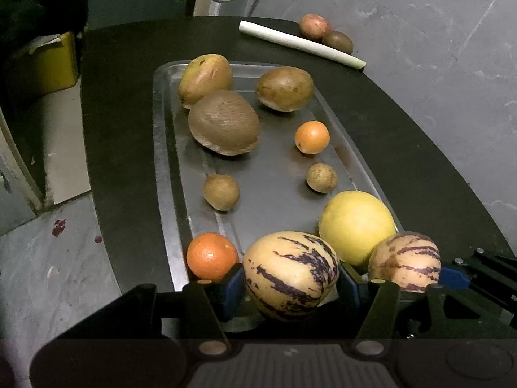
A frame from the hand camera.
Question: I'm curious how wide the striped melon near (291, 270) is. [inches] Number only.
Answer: 1.8

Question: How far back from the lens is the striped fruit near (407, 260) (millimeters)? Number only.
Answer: 142

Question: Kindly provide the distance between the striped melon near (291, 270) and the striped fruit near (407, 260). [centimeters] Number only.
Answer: 6.8

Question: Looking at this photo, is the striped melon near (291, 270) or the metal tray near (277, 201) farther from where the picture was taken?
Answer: metal tray

